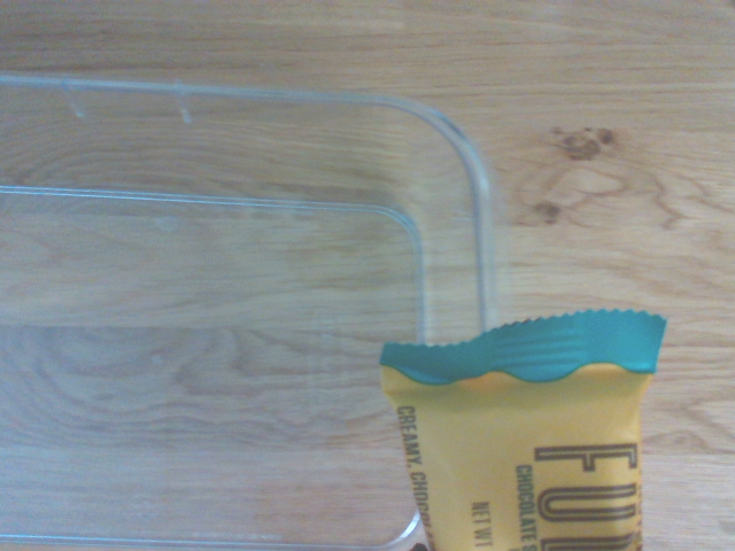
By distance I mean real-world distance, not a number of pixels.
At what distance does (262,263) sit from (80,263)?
7.9 centimetres

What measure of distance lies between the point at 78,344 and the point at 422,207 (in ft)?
0.534

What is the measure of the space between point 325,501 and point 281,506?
0.059ft

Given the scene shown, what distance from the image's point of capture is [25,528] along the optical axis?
28.4cm

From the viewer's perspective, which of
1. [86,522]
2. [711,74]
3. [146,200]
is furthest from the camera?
[711,74]

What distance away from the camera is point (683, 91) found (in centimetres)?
34.1

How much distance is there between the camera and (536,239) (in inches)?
12.65

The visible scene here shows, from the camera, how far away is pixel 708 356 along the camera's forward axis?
1.024ft

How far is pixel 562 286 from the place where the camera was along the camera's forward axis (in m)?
0.317

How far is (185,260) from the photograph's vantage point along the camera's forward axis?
31.2 centimetres

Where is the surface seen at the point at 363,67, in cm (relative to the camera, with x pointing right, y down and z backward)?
(-0.3, -9.8, -33.9)

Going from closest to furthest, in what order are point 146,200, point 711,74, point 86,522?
point 86,522
point 146,200
point 711,74

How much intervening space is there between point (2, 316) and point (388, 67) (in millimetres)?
208

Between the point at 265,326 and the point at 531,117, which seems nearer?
the point at 265,326

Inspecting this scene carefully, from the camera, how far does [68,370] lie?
0.299m

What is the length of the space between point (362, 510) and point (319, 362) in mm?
64

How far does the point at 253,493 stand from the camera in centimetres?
29.0

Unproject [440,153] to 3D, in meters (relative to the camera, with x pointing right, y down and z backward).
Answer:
(0.034, -0.055, -0.329)

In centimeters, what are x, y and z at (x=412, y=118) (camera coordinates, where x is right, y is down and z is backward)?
(2.1, -7.2, -33.3)

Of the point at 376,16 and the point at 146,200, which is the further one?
the point at 376,16

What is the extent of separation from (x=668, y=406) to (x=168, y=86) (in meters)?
0.270

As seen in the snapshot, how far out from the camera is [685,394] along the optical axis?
30.8cm
